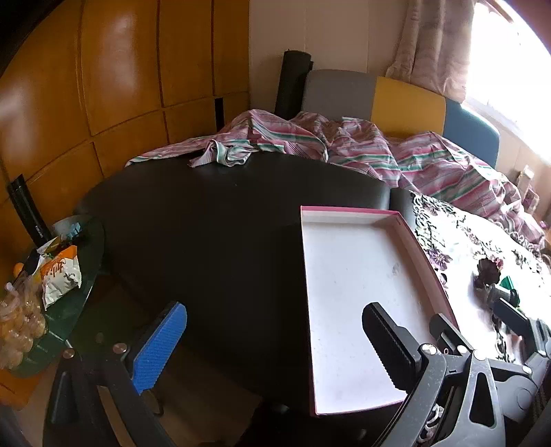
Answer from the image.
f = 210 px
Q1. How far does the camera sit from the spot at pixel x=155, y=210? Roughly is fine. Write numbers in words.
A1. Forty-one centimetres

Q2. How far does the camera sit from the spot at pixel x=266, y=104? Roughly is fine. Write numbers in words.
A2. One hundred twenty-nine centimetres

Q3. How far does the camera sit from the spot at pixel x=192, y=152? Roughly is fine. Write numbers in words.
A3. Sixty-six centimetres

